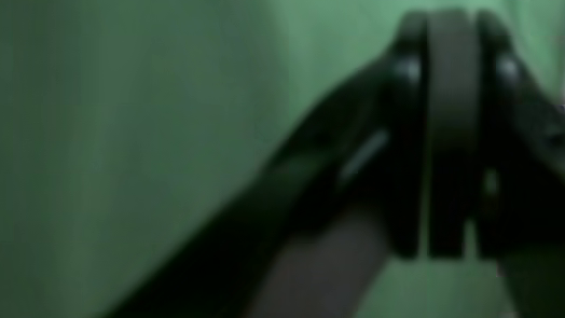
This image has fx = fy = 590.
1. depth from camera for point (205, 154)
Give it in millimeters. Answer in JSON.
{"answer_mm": 199}
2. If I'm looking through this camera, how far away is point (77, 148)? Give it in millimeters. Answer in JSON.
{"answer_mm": 204}
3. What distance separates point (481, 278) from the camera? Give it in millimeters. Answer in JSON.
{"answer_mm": 180}
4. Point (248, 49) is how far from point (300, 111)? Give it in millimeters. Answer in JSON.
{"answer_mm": 28}
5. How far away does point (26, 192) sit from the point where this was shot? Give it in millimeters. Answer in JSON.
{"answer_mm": 202}
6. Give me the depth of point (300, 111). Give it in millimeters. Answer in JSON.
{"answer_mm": 198}
